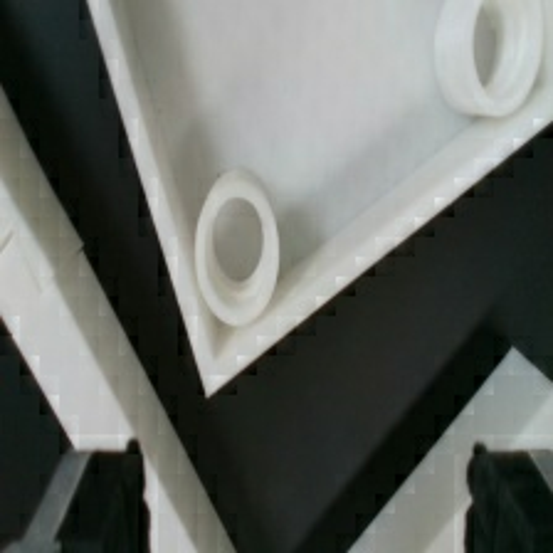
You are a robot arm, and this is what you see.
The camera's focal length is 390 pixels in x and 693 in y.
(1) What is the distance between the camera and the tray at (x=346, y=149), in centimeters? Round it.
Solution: Roughly 18 cm.
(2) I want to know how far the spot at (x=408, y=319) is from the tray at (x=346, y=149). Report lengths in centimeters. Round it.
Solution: They're about 6 cm apart.
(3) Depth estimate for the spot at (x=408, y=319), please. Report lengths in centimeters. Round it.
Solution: The camera is 19 cm from the spot at (x=408, y=319).
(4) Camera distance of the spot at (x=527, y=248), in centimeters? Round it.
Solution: Its depth is about 20 cm.
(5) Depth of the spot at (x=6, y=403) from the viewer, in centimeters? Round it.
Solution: Estimated at 18 cm.
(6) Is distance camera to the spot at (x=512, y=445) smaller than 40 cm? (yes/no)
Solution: Yes.
